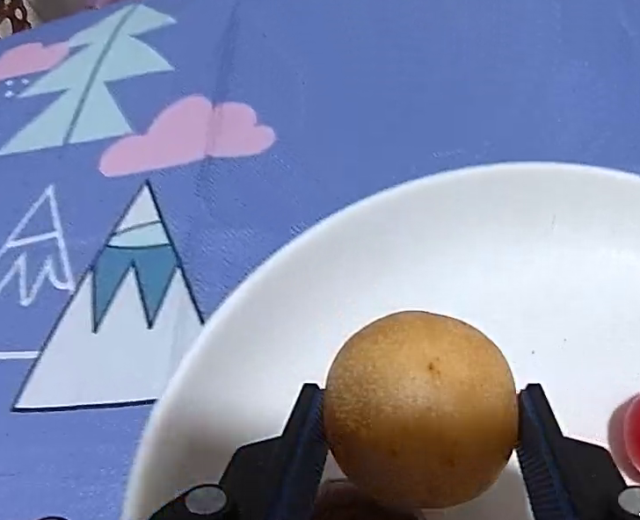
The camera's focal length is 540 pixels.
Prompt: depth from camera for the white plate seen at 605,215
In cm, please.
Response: 17.4cm or so.

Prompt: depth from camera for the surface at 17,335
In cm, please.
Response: 19.7cm or so.

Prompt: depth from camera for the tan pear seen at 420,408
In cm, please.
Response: 10.1cm or so.

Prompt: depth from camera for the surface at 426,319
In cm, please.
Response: 11.6cm or so.

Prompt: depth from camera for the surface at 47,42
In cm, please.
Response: 33.1cm or so.

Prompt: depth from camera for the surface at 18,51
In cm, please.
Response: 33.0cm or so.

